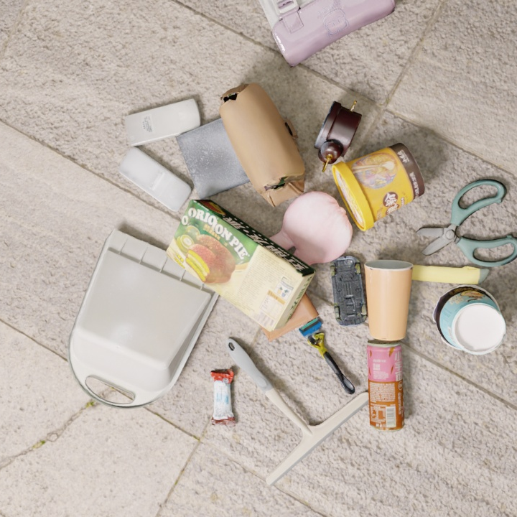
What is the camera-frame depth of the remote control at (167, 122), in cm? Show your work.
Opposite edges: (126, 132), (199, 113)
Physical size across the view: about 13.4 cm
Size in the image = sqrt((199 - 126)^2 + (132 - 113)^2) = 75 px
Focal length: about 660 px
Depth = focal length * physical size / size in the image = 660 * 13.4 / 75 = 117.9 cm
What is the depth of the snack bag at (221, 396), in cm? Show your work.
Opposite edges: (222, 369), (223, 424)
Physical size across the view: about 9.8 cm
Size in the image = sqrt((223 - 222)^2 + (424 - 369)^2) = 55 px
Depth = focal length * physical size / size in the image = 660 * 9.8 / 55 = 117.6 cm
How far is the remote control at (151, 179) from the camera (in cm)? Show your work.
Opposite edges: (123, 157), (186, 201)
Physical size across the view: about 13.6 cm
Size in the image = sqrt((186 - 123)^2 + (201 - 157)^2) = 77 px
Depth = focal length * physical size / size in the image = 660 * 13.6 / 77 = 116.6 cm
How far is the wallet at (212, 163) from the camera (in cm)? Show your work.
Opposite edges: (197, 127), (224, 191)
Physical size across the view: about 12.0 cm
Size in the image = sqrt((224 - 197)^2 + (191 - 127)^2) = 69 px
Depth = focal length * physical size / size in the image = 660 * 12.0 / 69 = 114.8 cm
